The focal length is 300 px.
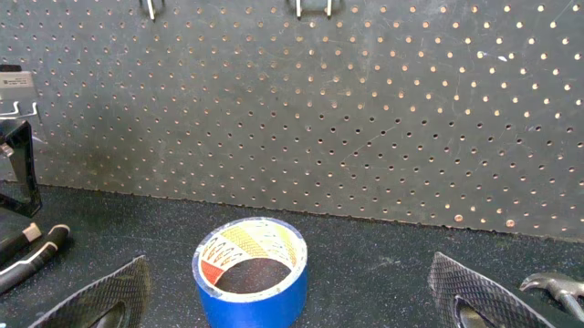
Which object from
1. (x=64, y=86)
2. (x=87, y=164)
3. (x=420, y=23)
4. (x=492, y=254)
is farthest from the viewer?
(x=87, y=164)

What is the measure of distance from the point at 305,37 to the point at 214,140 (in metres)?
0.150

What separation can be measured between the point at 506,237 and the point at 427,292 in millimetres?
127

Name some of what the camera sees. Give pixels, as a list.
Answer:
- tape roll (253,292)

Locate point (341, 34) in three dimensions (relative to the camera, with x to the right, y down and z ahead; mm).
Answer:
(48, -124, 278)

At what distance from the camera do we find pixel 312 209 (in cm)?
35.3

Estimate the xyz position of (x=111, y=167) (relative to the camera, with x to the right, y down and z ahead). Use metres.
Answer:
(-0.234, 0.000, 0.389)

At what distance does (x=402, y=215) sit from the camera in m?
0.333

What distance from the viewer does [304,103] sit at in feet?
1.013

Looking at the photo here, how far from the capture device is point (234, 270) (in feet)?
0.941

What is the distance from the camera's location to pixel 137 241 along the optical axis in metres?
0.323

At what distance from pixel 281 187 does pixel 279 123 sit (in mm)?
76

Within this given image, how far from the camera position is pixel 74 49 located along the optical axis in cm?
33.7

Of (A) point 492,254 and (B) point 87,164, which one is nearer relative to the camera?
(A) point 492,254

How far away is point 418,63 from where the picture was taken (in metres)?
0.274

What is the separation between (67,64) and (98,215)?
182 millimetres

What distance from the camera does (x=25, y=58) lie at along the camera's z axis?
1.159ft

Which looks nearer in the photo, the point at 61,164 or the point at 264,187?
the point at 264,187
